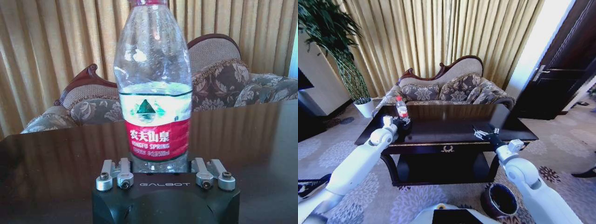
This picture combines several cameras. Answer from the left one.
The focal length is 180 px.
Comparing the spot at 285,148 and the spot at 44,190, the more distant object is the spot at 285,148.
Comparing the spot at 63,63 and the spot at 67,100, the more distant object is the spot at 63,63.
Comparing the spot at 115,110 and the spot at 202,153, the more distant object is the spot at 115,110.
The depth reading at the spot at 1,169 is 274mm.
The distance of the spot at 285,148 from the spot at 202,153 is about 131mm.
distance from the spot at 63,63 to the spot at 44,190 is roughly 1965mm
